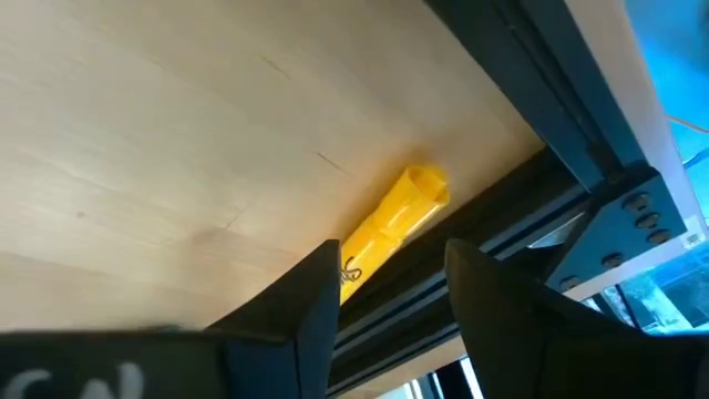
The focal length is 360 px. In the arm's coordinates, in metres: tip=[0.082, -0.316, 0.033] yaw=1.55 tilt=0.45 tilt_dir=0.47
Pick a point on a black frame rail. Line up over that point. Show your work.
Black frame rail: pixel (499, 223)
Going straight down, the gripper lands at: (370, 210)
Error right in the picture ≈ 0.049 m
Error up in the picture ≈ -0.012 m
Picture right, in the arm's axes = (cos(yaw), sin(yaw)) = (cos(1.55), sin(1.55)) = (0.021, 1.000)
Picture up, in the arm's axes = (-sin(yaw), cos(yaw)) = (-1.000, 0.021)
Move = error right × picture right + error up × picture up = 0.049 × (0.021, 1.000) + (-0.012) × (-1.000, 0.021) = (0.013, 0.049) m
Target = tip + move = (0.082, -0.316) + (0.013, 0.049) = (0.095, -0.267) m
Length of the move = √(0.013² + 0.049²) = 0.051 m
Already lined up (within 0.02 m)? 0.051 ≥ 0.02, so no
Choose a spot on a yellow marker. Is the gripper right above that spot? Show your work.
Yellow marker: pixel (352, 266)
Going straight down, the gripper lands at: (370, 210)
Error right in the picture ≈ -0.008 m
Error up in the picture ≈ -0.023 m
Picture right, in the arm's axes = (cos(yaw), sin(yaw)) = (cos(1.55), sin(1.55)) = (0.021, 1.000)
Picture up, in the arm's axes = (-sin(yaw), cos(yaw)) = (-1.000, 0.021)
Move = error right × picture right + error up × picture up = -0.008 × (0.021, 1.000) + (-0.023) × (-1.000, 0.021) = (0.023, -0.008) m
Target = tip + move = (0.082, -0.316) + (0.023, -0.008) = (0.105, -0.324) m
Length of the move = √(0.023² + (-0.008)²) = 0.024 m
Lined up (within 0.02 m)? 0.024 ≥ 0.02, so no
